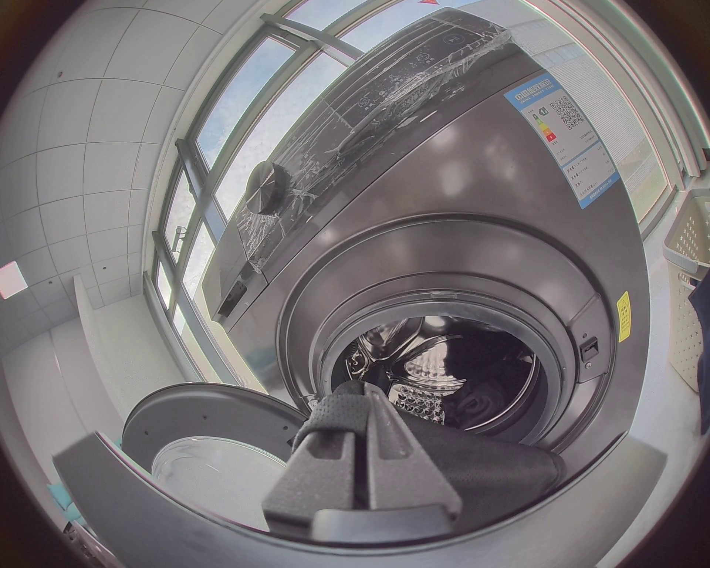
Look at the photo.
The depth of point (408, 294) is 6.8 inches.
The depth of point (204, 135) is 48.7 inches.
The depth of point (238, 316) is 11.3 inches.
The depth of point (410, 180) is 5.4 inches.
The depth of point (237, 240) is 9.2 inches.
The depth of point (484, 225) is 5.0 inches.
The z-distance from the camera to point (248, 313) is 10.6 inches.
